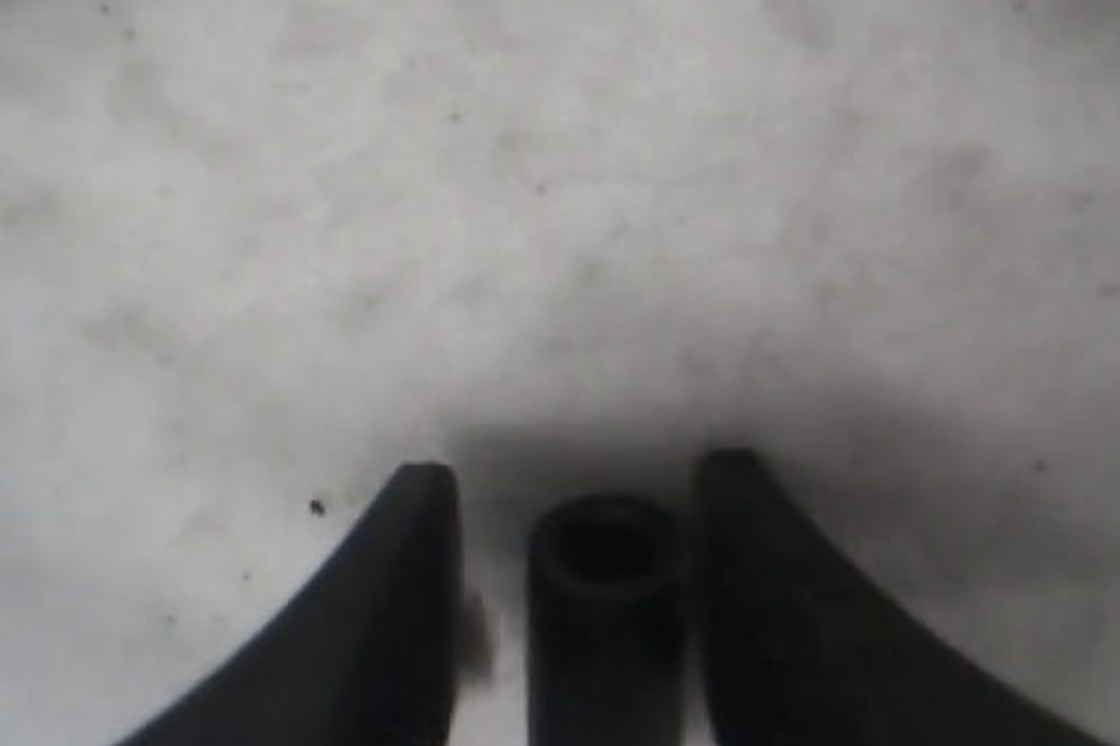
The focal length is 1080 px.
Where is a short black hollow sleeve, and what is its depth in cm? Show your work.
Pixel: (609, 645)
Edge pixels: (528, 657), (686, 655)
Size in the image = sqrt((686 - 528)**2 + (657 - 655)**2) = 158 px
True size ~ 1.5 cm
Depth = focal length * true size / size in the image = 1080 * 1.5 / 158 = 10.3 cm
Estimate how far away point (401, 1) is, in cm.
9.8
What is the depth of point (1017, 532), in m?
0.104
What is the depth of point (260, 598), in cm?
13.1
